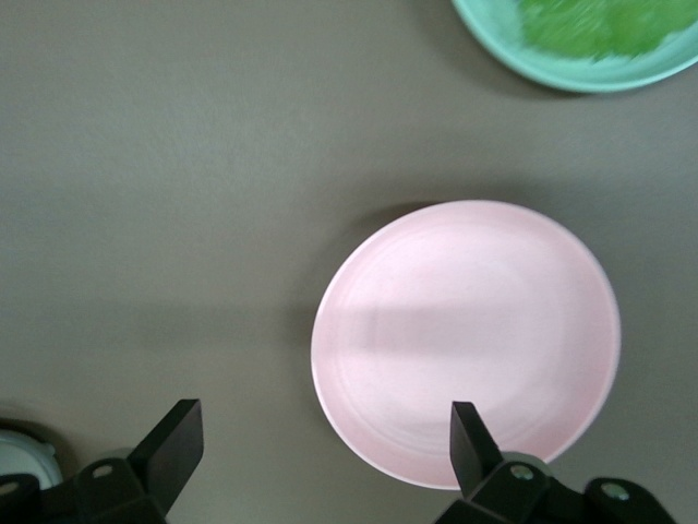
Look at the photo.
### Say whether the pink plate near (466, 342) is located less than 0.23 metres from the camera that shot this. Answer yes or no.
No.

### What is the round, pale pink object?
It is a plate.

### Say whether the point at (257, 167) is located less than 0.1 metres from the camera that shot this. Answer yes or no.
No.

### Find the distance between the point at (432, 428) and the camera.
0.310 metres.

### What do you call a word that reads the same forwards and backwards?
It is called a palindrome.

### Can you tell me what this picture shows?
It shows an empty pink plate on a grey surface, with part of a mint green dish holding something bright green at the top right and black gripper fingers at the bottom.

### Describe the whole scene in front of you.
I'm looking down at a plain grey surface with an empty light pink plate on it. A mint green dish with something bright green and leafy-looking in it is partly visible in the top right corner. My two black gripper fingers reach in from the bottom, and a pale rounded object is partly visible at the lower left.

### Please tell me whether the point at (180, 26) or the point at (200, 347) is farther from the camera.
The point at (200, 347).

